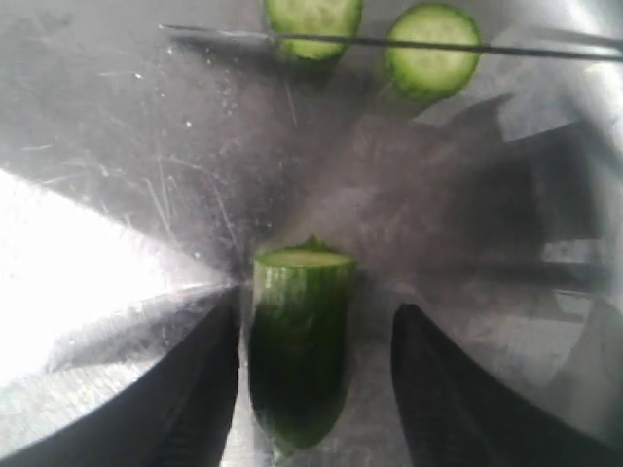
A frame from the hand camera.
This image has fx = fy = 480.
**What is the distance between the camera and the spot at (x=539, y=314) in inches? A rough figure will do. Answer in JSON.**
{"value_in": 5}

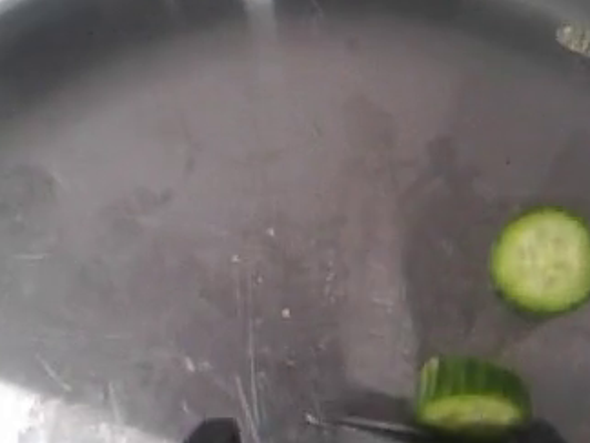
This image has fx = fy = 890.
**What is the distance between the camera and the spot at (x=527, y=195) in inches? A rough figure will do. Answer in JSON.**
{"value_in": 8}

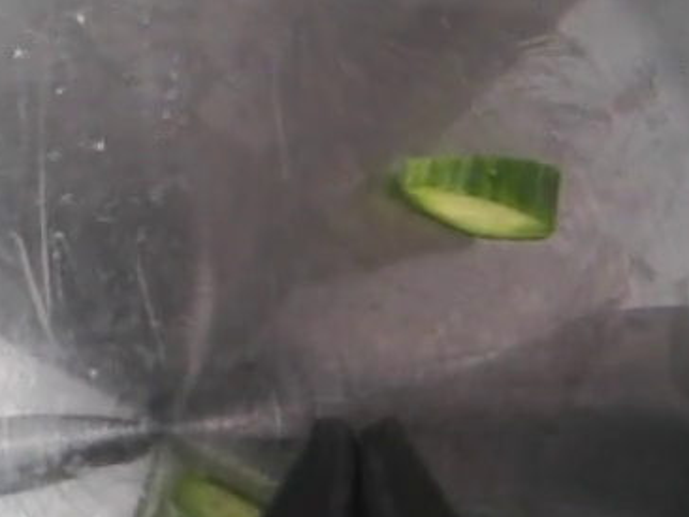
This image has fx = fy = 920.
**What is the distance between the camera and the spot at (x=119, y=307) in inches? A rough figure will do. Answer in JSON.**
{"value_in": 5}

